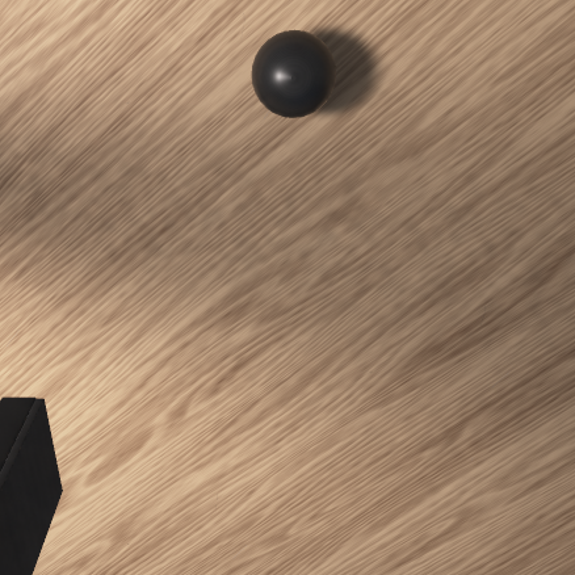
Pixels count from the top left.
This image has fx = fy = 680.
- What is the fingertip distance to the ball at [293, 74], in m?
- Measured at the fingertips, my distance to the ball at [293, 74] is 0.252 m.
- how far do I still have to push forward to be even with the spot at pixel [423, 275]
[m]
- The approach-axis offset between the TCP and the spot at pixel [423, 275] is 0.275 m.
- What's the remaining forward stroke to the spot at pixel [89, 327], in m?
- Only counting the approach direction, the spot at pixel [89, 327] is forward of the fingertip plane by 0.276 m.
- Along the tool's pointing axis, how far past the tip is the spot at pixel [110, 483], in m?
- The axial distance from the jaws to the spot at pixel [110, 483] is 0.259 m.
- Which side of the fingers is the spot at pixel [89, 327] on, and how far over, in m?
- Seen from the wrist camera, the spot at pixel [89, 327] is offset from the fingertips by 0.123 m to the left.
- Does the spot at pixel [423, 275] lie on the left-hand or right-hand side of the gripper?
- Relative to the gripper, the spot at pixel [423, 275] is on the right.
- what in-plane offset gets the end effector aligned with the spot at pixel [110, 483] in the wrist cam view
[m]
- The alignment correction needed for the spot at pixel [110, 483] in the tool frame is 0.118 m to the left and 0.275 m down.
